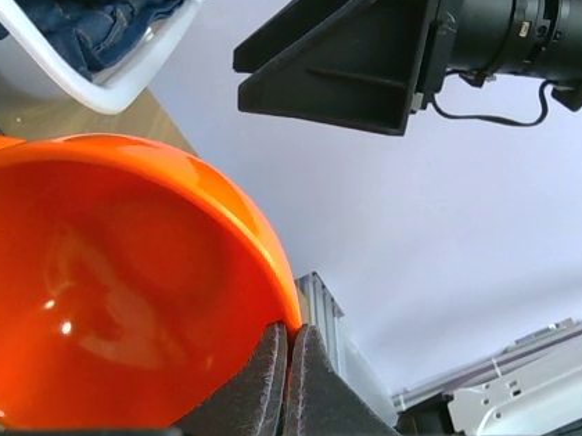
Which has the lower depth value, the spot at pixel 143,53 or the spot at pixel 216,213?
the spot at pixel 216,213
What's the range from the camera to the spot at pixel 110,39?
13.0 inches
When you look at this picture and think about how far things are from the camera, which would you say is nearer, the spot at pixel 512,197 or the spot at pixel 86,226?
the spot at pixel 86,226
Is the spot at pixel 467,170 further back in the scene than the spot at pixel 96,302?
yes
